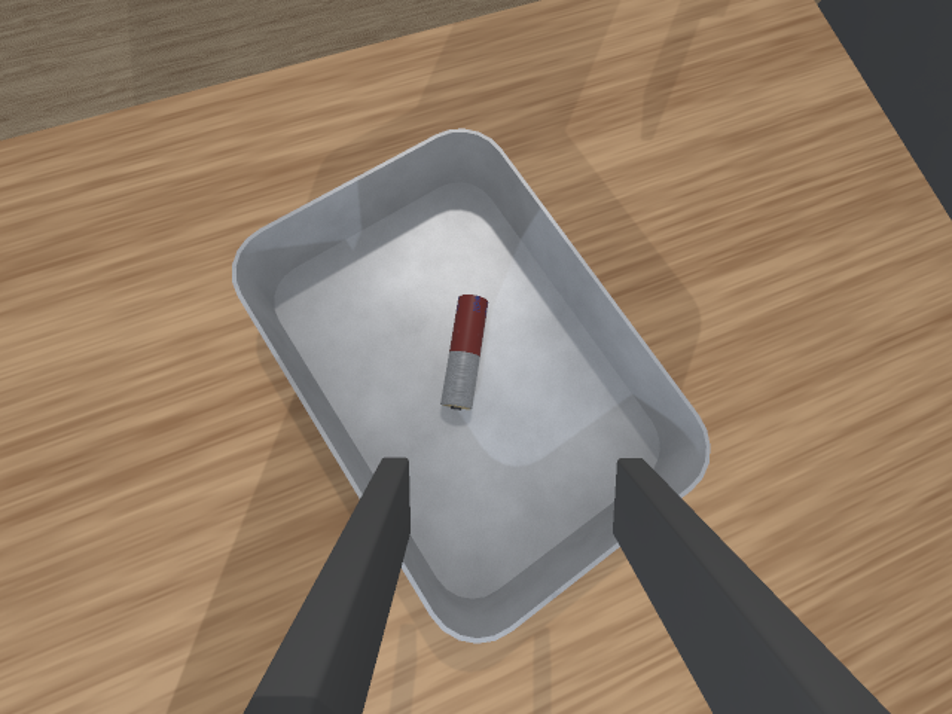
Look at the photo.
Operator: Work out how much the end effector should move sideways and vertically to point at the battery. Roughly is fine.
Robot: The offset is 2 cm to the left and 2 cm up.
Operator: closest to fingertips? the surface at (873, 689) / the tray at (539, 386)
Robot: Closer one's the tray.
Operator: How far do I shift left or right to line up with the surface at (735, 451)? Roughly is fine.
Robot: Probably 15 cm to the right.
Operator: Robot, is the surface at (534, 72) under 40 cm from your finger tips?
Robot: yes
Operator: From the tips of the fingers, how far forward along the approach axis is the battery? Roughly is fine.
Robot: 13 cm ahead.
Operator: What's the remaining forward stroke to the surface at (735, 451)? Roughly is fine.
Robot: 14 cm or so.
